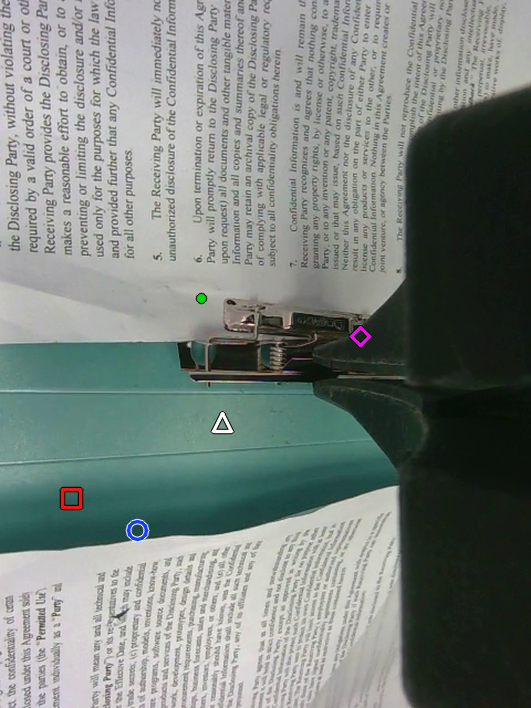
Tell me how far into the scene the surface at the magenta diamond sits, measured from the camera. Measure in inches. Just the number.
4.0
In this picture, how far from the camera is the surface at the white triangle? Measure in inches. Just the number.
6.4
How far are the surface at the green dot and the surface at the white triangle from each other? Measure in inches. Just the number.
1.8
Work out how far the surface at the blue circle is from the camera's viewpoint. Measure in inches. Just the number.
6.2
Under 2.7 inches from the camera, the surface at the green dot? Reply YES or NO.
NO
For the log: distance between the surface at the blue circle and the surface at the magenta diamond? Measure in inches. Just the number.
4.4
